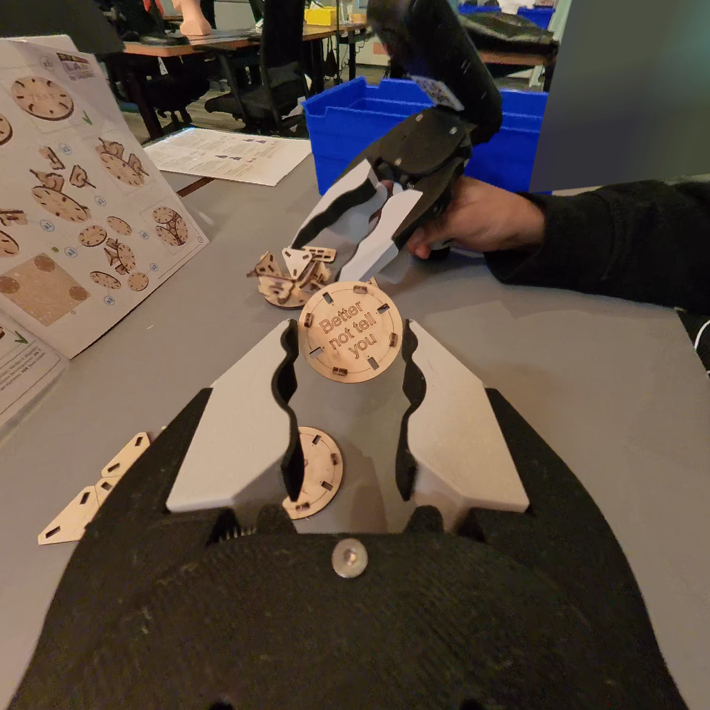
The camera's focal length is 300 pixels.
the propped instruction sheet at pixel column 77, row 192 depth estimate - 9.0 inches
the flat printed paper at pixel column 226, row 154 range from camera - 20.5 inches
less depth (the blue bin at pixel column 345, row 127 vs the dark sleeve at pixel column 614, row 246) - the dark sleeve
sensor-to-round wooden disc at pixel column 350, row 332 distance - 5.9 inches
